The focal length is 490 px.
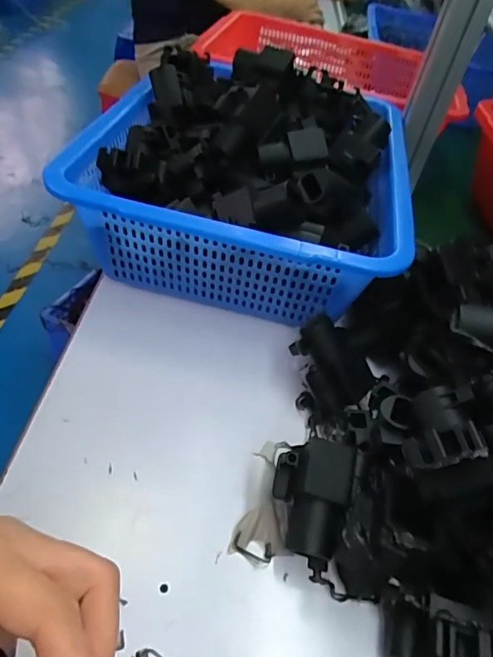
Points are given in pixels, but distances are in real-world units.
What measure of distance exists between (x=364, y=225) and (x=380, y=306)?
2.96 inches

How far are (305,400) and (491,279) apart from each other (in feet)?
0.579

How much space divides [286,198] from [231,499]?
232mm

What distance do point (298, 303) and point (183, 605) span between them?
0.822ft

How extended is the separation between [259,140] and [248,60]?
15.0 cm

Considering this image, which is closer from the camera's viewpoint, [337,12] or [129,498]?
[129,498]

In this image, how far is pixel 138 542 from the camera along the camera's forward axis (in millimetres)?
318

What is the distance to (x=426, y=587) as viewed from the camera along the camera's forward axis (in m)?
0.293

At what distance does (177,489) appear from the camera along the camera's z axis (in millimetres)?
344

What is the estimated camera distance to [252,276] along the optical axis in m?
0.418

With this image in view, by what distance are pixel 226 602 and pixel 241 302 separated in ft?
0.810

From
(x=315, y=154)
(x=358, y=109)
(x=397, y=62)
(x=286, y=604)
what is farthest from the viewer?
(x=397, y=62)

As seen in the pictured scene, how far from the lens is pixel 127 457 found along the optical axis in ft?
1.161

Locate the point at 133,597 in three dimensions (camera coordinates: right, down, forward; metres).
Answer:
(-0.068, 0.161, 0.293)

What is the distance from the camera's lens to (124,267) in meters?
0.454

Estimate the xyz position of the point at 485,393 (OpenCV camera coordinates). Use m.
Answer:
(0.149, 0.041, 0.305)

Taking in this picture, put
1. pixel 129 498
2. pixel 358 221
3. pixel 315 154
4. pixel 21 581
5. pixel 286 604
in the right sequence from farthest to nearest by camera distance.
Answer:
pixel 315 154
pixel 358 221
pixel 129 498
pixel 286 604
pixel 21 581

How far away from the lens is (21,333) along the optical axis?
4.682ft

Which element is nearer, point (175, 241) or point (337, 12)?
point (175, 241)

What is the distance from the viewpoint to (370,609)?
30.5 centimetres

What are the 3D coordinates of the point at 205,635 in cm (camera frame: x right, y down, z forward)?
(-2.4, 17.7, 28.3)

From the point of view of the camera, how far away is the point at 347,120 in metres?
0.552

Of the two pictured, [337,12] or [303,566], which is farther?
[337,12]
